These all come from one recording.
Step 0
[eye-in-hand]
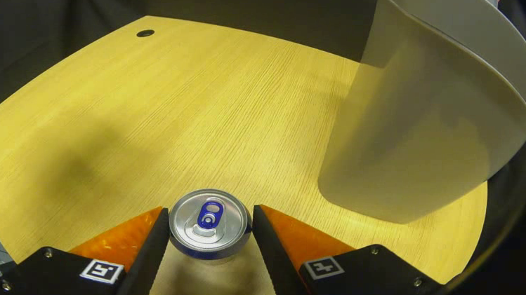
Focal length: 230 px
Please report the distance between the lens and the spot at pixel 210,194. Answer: About 14.3 centimeters.
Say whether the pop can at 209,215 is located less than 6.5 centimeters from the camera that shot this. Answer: Nope.
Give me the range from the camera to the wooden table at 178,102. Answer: About 31.7 centimeters.
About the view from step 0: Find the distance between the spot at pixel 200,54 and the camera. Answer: About 41.1 centimeters.
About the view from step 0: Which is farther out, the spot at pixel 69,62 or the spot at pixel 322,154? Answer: The spot at pixel 69,62.
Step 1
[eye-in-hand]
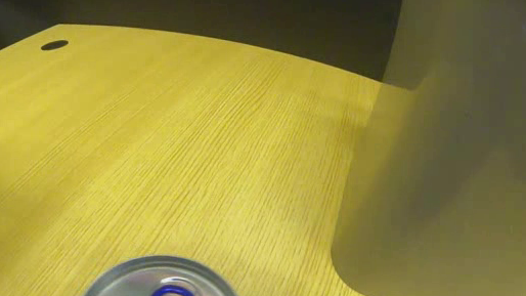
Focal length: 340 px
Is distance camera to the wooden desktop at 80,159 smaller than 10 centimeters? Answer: Nope.
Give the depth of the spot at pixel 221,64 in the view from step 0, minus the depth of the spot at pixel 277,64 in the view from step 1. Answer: -7.7 centimeters.
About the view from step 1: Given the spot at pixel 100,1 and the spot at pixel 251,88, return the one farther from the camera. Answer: The spot at pixel 100,1.
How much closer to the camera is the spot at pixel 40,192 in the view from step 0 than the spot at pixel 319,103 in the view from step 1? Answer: 20.6 centimeters.
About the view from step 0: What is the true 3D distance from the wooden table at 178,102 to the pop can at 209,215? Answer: About 24.3 centimeters.
